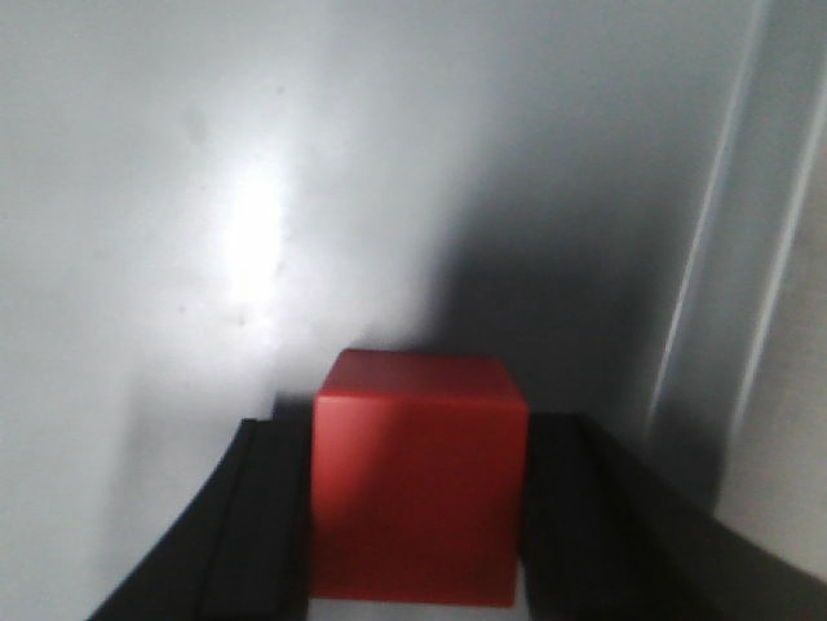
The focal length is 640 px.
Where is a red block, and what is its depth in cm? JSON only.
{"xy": [418, 471], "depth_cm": 10.6}
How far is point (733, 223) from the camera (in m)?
0.135
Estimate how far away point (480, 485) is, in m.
0.106
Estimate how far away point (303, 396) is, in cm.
14.4
